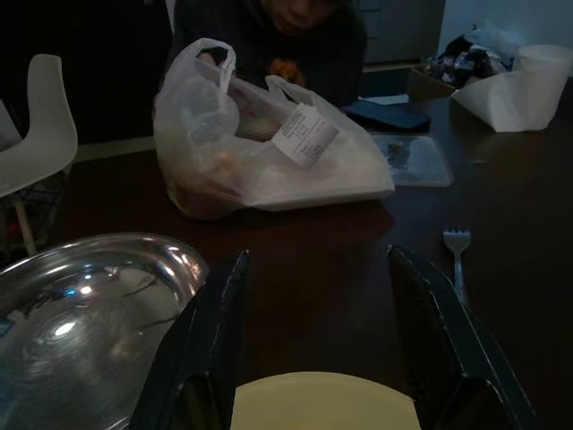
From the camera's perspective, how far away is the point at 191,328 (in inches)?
2.90

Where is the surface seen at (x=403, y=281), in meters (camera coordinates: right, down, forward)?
(0.029, 0.017, 0.093)

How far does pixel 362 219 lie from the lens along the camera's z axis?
406mm

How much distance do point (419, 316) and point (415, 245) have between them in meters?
0.297

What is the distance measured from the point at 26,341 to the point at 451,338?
0.252 m

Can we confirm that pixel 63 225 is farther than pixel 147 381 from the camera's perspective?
Yes

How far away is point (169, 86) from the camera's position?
1.395 ft

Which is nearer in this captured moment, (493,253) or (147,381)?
(147,381)

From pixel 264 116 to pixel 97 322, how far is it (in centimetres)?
31.1

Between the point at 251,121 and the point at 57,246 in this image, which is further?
the point at 251,121

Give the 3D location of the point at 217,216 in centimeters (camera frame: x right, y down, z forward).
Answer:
(-8.2, 0.1, 40.8)

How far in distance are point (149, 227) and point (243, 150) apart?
136 mm

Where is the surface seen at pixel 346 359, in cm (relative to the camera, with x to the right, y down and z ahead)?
(4.0, 10.4, 26.3)

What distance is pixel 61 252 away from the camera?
0.267 meters

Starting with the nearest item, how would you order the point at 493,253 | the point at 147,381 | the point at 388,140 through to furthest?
the point at 147,381, the point at 493,253, the point at 388,140

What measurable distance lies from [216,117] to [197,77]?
2.17 inches

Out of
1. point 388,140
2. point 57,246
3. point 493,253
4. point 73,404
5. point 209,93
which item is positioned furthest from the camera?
point 388,140

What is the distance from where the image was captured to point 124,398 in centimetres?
20.0

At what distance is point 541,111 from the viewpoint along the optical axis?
0.563 m

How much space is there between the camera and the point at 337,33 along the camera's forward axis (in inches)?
30.32

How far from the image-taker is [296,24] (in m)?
0.653

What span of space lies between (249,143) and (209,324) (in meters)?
0.338

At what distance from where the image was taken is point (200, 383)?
0.213 ft
